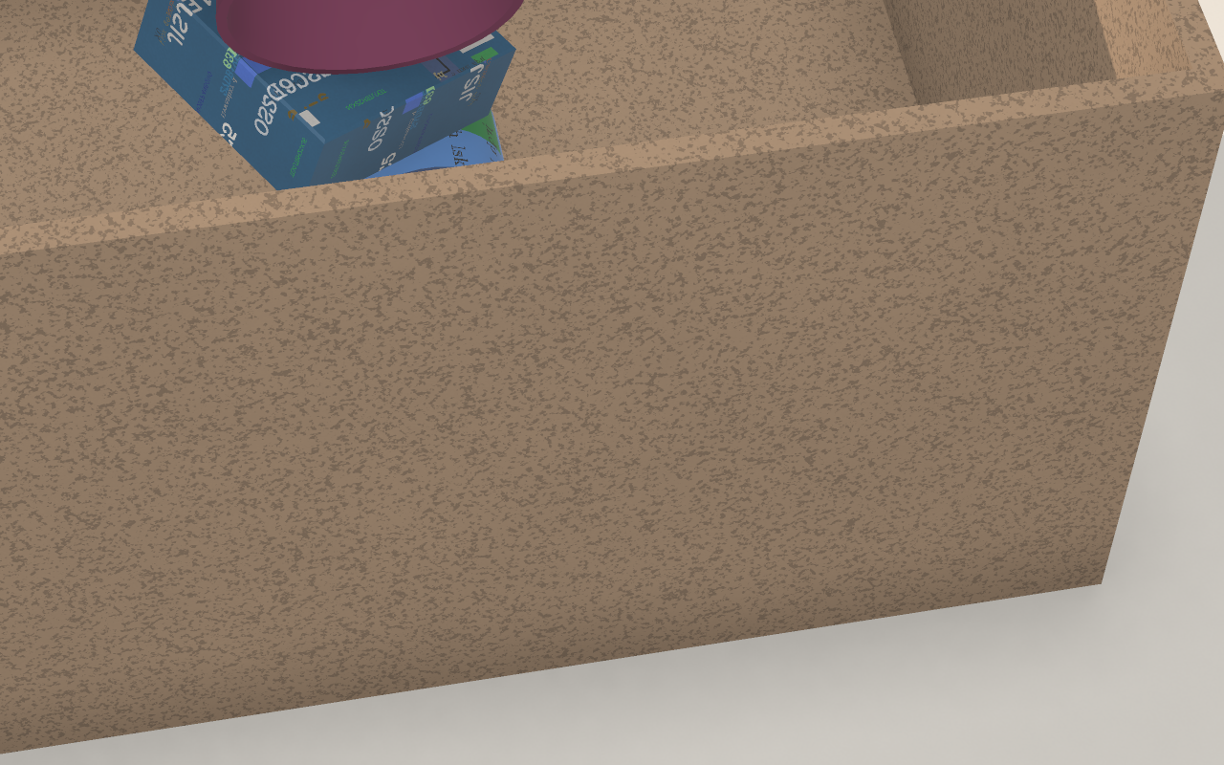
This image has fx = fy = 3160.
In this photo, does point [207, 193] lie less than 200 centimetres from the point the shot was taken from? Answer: yep
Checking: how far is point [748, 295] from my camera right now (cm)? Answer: 79.3 centimetres
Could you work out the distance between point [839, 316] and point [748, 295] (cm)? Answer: 2.8 centimetres
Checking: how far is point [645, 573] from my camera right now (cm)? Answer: 88.7 centimetres
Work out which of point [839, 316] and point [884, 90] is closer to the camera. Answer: point [839, 316]
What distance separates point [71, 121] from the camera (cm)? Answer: 103.6 centimetres
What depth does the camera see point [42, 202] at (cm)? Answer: 101.5 centimetres
